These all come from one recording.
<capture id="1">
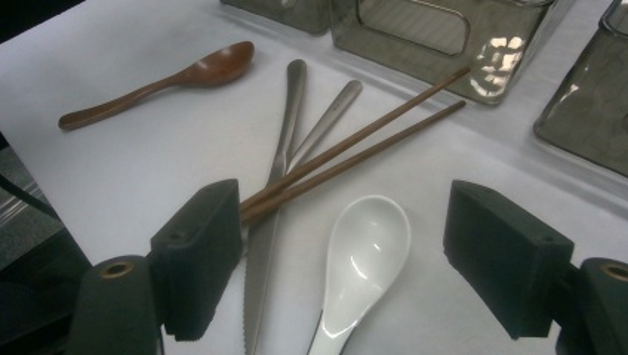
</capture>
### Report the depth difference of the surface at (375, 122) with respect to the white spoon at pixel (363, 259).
59 millimetres

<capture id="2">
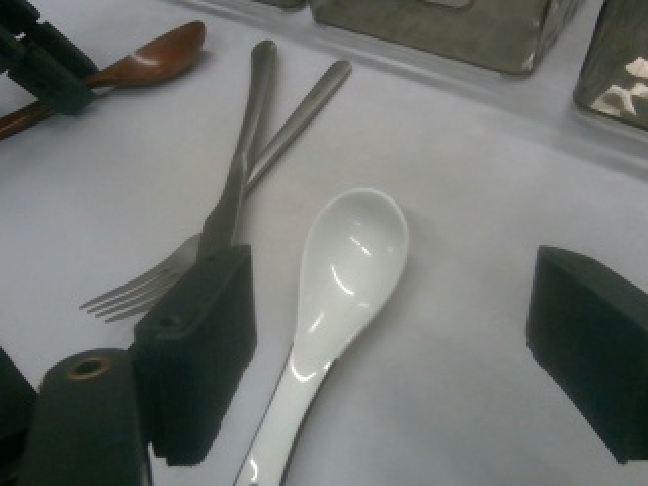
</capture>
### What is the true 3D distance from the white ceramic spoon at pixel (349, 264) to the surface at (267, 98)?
134 millimetres

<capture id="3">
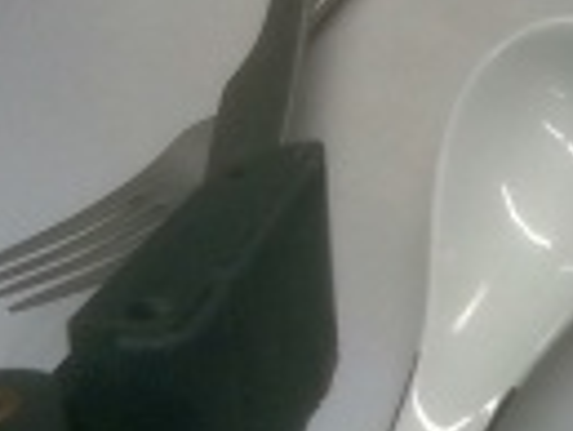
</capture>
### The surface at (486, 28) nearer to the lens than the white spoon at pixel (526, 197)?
No

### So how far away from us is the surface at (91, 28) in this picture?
251 millimetres

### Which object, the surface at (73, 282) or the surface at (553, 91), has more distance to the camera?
The surface at (73, 282)

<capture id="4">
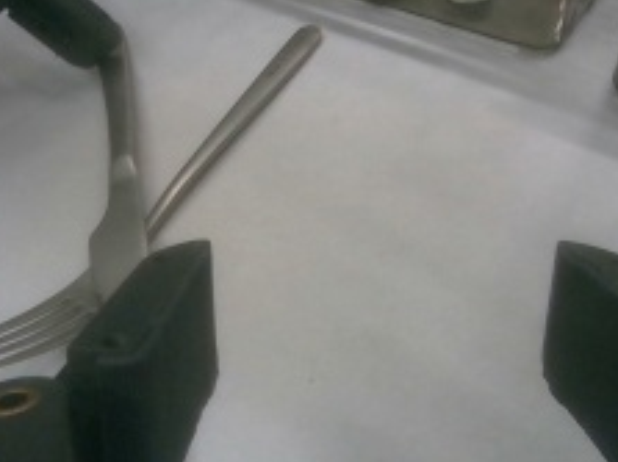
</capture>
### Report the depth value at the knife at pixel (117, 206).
230 millimetres

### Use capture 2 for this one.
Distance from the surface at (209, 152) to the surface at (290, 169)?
51 millimetres

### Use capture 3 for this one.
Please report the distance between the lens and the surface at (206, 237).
86 millimetres

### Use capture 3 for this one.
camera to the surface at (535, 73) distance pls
174 millimetres

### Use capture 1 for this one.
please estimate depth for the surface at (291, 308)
175 millimetres

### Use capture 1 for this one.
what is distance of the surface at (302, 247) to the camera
193 millimetres

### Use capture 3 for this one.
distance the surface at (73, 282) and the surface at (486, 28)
100 millimetres

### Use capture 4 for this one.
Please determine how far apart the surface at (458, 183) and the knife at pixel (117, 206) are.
126 millimetres

